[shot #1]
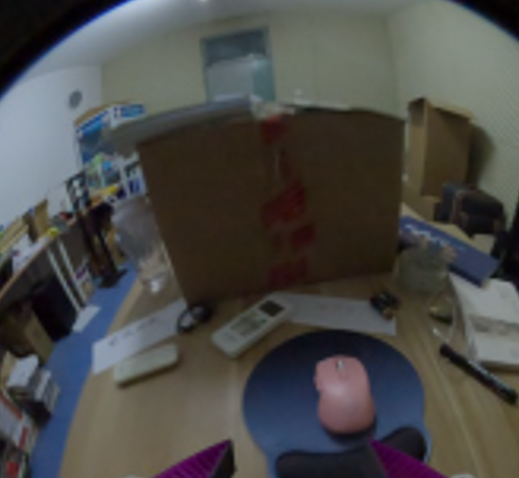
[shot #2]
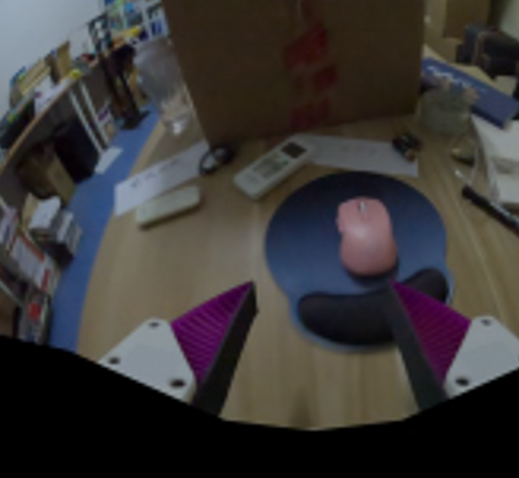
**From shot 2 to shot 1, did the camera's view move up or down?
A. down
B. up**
B

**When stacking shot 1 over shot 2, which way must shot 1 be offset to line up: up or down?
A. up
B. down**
A

